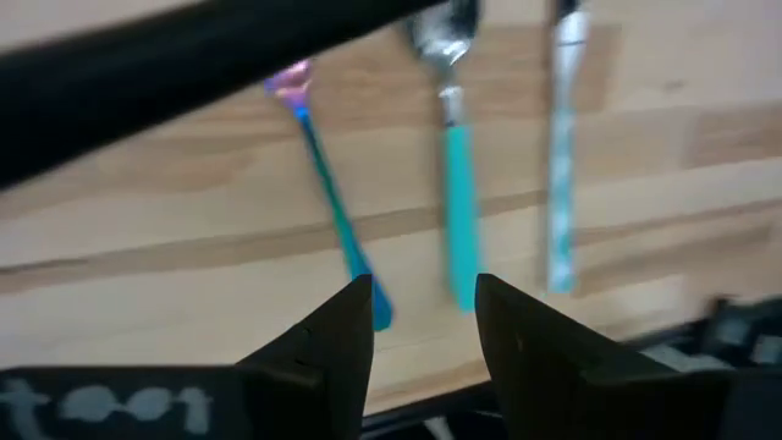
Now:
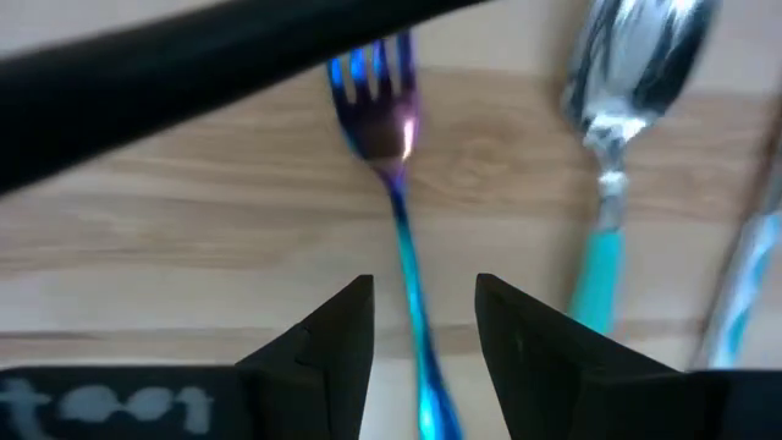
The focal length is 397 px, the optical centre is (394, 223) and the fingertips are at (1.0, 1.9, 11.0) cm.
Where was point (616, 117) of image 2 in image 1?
[439, 47]
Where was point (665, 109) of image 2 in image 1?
[471, 38]
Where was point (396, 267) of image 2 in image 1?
[314, 174]
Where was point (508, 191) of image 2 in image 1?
[381, 108]
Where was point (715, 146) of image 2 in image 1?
[512, 63]
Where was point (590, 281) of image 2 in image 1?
[452, 168]
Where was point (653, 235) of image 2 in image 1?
[489, 132]
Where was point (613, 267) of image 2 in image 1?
[466, 156]
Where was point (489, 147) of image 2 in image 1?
[360, 77]
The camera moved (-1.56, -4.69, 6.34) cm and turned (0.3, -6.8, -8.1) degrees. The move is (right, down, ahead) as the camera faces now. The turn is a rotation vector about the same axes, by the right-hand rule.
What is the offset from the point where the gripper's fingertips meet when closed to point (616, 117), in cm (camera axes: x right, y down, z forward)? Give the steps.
Match in image 1: (439, 47)
Lens distortion: small
Corrected for the turn = (439, 47) rotated by (-0.3, 6.8, 8.1) degrees = (512, 57)
Parallax in x = 512 - 616 = -104 px
Pixels from centre = 512 - 394 = 118 px
Depth = (focal length × move right - pixels from centre × move ahead) / parallax = (397 × (-1.56) - 118 × 6.34) / (-104) = (-619.32 - 748.12) / (-104) = -1367.44 / (-104) = 13.1 cm
Right of the camera = (x - centre x) × depth / focal length = (616 - 394) × 13.1 / 397 = 7.3 cm
Down from the camera = (y - centre y) × depth / focal length = (117 - 223) × 13.1 / 397 = -3.5 cm
Offset = (right, down, depth) - fingertips = (7.3, -3.5, 13.1) - (1.0, 1.9, 11.0) = (6.3, -5.4, 2.1) cm
Between the fingers? no
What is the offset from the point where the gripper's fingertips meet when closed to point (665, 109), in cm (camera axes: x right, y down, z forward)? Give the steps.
Match in image 1: (471, 38)
Lens distortion: small
Corrected for the turn = (471, 38) rotated by (-0.3, 6.8, 8.1) degrees = (547, 51)
Parallax in x = 547 - 665 = -118 px
Pixels from centre = 547 - 394 = 153 px
Depth = (focal length × move right - pixels from centre × move ahead) / parallax = (397 × (-1.56) - 153 × 6.34) / (-118) = (-619.32 - 970.02) / (-118) = -1589.34 / (-118) = 13.5 cm
Right of the camera = (x - centre x) × depth / focal length = (665 - 394) × 13.5 / 397 = 9.2 cm
Down from the camera = (y - centre y) × depth / focal length = (109 - 223) × 13.5 / 397 = -3.9 cm
Offset = (right, down, depth) - fingertips = (9.2, -3.9, 13.5) - (1.0, 1.9, 11.0) = (8.2, -5.8, 2.5) cm
Between the fingers? no
